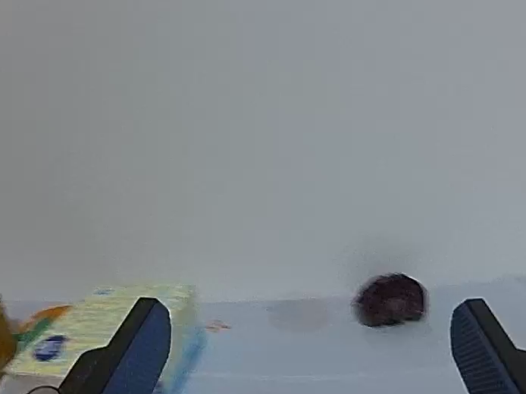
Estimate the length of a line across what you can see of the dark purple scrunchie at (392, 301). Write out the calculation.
Physical size ≈ 6.2 cm
Edges: (351, 305), (427, 295)
Size in pixels = √((427 − 351)² + (305 − 295)²) = 77 px
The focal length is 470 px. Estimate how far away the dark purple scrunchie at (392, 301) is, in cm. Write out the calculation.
Depth = focal length × physical size ÷ size in pixels = 470 × 6.2 ÷ 77 = 37.8 cm
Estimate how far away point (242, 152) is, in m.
0.38
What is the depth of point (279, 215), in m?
0.39
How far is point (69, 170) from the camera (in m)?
0.39
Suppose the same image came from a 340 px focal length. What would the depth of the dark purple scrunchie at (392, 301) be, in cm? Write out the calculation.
Depth = focal length × physical size ÷ size in pixels = 340 × 6.2 ÷ 77 = 27.4 cm
